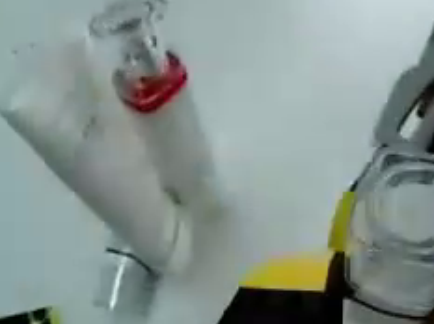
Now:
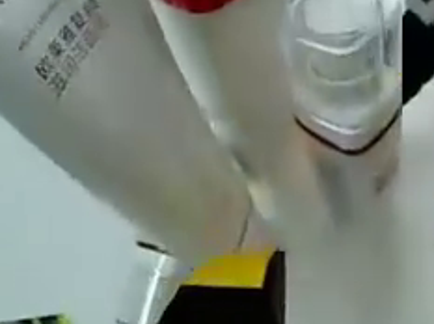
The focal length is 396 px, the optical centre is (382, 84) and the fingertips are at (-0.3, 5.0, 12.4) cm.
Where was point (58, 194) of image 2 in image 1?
[34, 204]
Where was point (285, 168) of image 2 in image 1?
[203, 198]
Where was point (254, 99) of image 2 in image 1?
[182, 160]
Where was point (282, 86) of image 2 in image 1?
[197, 150]
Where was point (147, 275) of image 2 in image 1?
[114, 269]
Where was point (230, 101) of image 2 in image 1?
[166, 161]
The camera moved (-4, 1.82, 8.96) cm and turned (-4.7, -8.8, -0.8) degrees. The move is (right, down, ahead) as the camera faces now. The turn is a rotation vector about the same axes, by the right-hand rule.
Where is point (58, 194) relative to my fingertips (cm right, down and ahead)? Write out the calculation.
Same point in image 1: (34, 204)
Lens distortion: too large to triangulate
Depth by eye: about 18.0 cm
Right of the camera: about -20.5 cm
Down from the camera: about 7.0 cm
Offset = (right, down, depth) - fingertips = (-20.5, 7.0, 18.0) - (-0.3, 5.0, 12.4) = (-20.2, 2.0, 5.6) cm
Would the fingertips close on that exact spot? no
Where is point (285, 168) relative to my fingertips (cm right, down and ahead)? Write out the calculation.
Same point in image 1: (203, 198)
Lens distortion: too large to triangulate
Depth by eye: about 17.3 cm
Right of the camera: about -4.4 cm
Down from the camera: about 3.8 cm
Offset = (right, down, depth) - fingertips = (-4.4, 3.8, 17.3) - (-0.3, 5.0, 12.4) = (-4.1, -1.2, 4.9) cm
Would the fingertips close on that exact spot? no
